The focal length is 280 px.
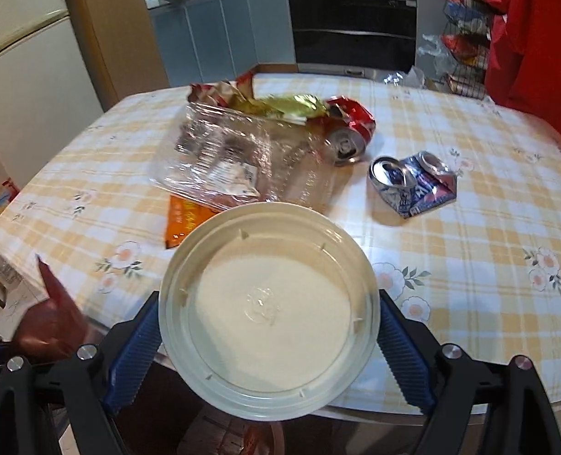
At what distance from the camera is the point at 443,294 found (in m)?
0.211

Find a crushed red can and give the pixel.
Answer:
(349,129)

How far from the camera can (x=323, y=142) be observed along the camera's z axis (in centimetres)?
31.0

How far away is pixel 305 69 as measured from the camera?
193.2 cm

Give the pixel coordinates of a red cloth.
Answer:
(539, 19)

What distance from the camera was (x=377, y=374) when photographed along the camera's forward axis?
178 millimetres

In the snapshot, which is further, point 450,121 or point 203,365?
point 450,121

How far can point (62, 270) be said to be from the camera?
0.273 metres

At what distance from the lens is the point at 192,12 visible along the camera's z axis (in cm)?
118.3

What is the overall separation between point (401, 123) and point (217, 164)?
0.300 metres

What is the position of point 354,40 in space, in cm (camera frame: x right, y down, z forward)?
(53.8, -131.2, 162.7)

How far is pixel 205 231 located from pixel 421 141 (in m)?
0.367

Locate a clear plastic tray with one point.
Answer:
(241, 156)

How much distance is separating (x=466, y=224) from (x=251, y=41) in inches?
84.62

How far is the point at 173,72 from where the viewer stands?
1.249m

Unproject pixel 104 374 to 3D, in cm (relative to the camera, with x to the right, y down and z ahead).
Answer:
(-5.1, 4.4, 6.2)

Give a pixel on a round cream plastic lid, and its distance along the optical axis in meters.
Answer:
(269, 316), 0.111 meters

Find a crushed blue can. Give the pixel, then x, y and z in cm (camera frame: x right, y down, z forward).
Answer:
(413,184), at (14.0, -4.5, 27.0)

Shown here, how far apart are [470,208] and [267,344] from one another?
0.284 metres

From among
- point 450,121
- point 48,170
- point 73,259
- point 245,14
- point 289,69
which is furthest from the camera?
point 289,69

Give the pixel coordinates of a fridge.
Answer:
(8, 33)

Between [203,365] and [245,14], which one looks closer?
[203,365]

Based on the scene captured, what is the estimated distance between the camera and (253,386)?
0.097 meters
